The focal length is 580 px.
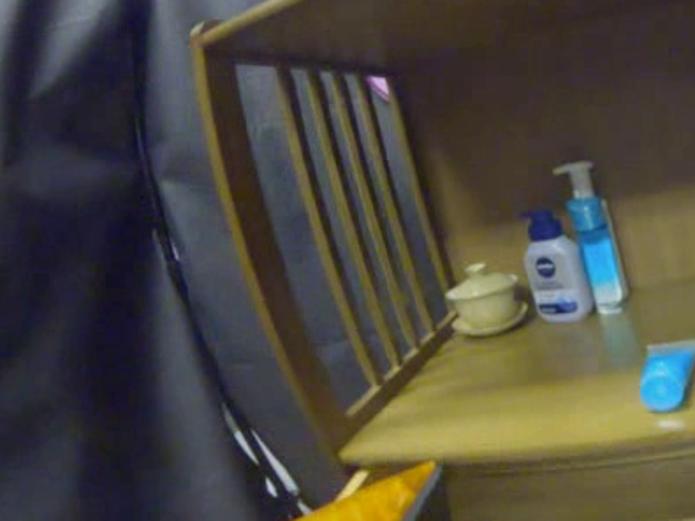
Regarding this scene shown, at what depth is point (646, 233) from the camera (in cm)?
61.5

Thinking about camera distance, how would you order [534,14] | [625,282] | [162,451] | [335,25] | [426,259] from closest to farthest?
[335,25]
[534,14]
[625,282]
[426,259]
[162,451]

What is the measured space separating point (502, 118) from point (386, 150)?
0.503ft

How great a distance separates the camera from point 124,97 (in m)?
0.816

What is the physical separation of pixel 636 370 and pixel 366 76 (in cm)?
47.8

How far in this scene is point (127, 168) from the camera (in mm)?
829

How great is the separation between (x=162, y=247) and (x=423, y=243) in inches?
16.08

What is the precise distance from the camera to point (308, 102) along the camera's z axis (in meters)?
0.559

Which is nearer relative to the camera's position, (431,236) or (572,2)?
(572,2)

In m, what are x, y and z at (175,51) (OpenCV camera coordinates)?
(-0.295, -0.342, 0.805)

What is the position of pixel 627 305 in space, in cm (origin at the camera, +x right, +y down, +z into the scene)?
(30.7, 5.9, 58.2)

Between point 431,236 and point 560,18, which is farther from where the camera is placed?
point 431,236

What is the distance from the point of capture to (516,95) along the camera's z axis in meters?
0.647

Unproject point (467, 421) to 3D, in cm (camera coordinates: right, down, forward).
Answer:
(8.7, 14.5, 43.2)

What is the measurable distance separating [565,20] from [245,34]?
0.373m

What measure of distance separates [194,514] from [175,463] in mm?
95

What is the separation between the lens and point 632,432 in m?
0.327

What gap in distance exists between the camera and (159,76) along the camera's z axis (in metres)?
0.812

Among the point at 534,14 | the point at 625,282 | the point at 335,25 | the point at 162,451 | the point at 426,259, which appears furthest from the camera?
the point at 162,451

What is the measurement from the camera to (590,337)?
0.527 meters

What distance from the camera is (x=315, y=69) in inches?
21.91

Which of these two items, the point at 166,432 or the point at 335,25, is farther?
the point at 166,432

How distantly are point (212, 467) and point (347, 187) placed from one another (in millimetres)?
569
